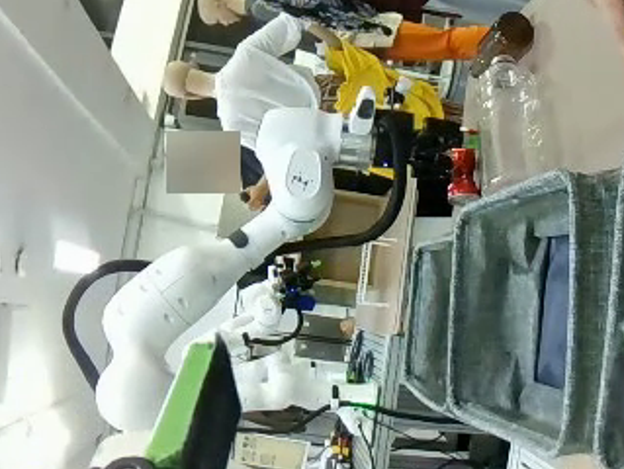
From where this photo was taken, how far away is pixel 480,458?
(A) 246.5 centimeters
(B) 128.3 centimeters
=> (A) 246.5 centimeters
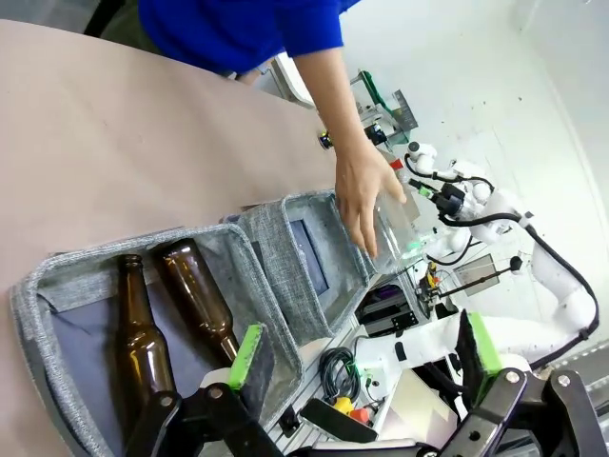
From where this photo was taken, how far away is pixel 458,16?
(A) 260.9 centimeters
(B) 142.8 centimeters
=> (A) 260.9 centimeters
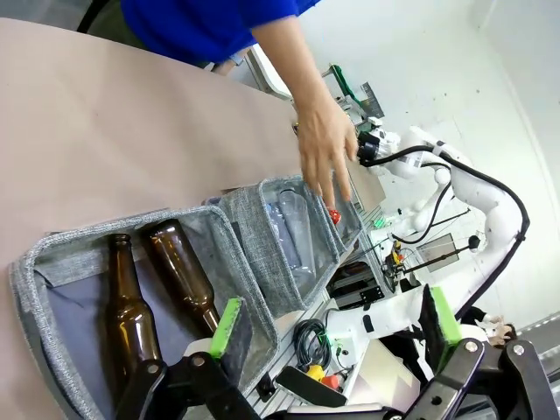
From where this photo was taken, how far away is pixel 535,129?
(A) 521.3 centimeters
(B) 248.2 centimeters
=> (B) 248.2 centimeters
